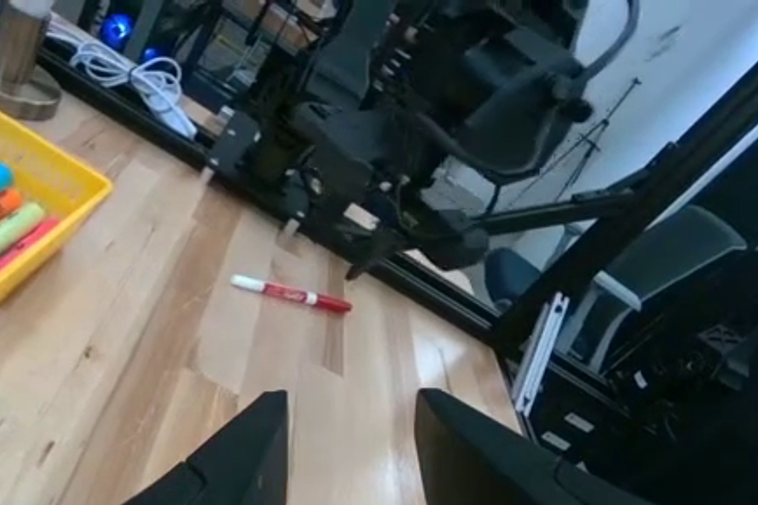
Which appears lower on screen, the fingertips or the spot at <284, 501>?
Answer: The spot at <284, 501> is lower in the photo.
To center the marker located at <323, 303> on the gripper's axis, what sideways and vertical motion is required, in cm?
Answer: The sideways and vertical offset from the gripper's axis to the marker located at <323, 303> is 0.6 cm to the right and 11.7 cm down.
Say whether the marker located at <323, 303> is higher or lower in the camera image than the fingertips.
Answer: The marker located at <323, 303> is higher in the camera image.
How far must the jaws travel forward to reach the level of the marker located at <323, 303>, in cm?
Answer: The along-axis distance from the fingertips to the marker located at <323, 303> works out to 42.6 cm.
